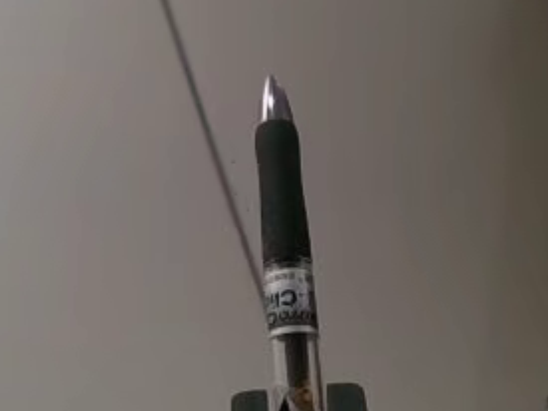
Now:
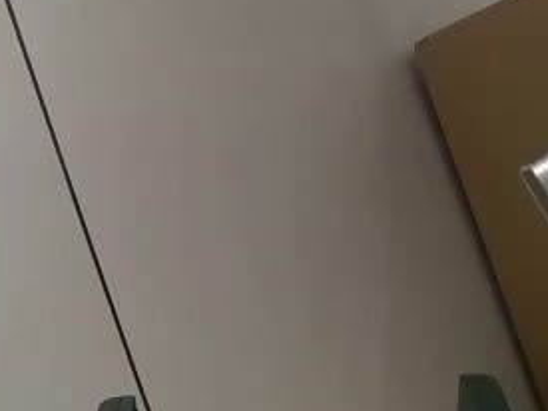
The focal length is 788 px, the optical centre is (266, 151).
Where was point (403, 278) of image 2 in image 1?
[523, 159]
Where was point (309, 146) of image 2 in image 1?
[431, 20]
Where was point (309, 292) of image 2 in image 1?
[425, 171]
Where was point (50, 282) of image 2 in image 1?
[166, 155]
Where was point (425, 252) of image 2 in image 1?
out of view
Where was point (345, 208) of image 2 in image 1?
[466, 85]
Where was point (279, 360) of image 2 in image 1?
[392, 237]
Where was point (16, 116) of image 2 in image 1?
out of view
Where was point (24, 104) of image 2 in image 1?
out of view
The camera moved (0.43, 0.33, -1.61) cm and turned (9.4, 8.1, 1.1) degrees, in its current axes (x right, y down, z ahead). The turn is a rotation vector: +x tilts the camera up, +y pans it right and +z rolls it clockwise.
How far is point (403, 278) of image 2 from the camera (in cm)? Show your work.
Match in image 1: (523, 159)
Lens distortion: small
With the camera's turn undone = (523, 159) rotated by (-9.4, -8.1, -1.1) degrees = (408, 283)
Disparity in x = 408 − 403 = 5 px, too small to triangulate
Depth by eye ≈ 88.0 cm
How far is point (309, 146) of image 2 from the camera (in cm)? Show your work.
Match in image 1: (431, 20)
Lens distortion: small
With the camera's turn undone = (431, 20) rotated by (-9.4, -8.1, -1.1) degrees = (314, 150)
Disparity in x = 314 − 309 = 5 px, too small to triangulate
Depth by eye ≈ 82.1 cm
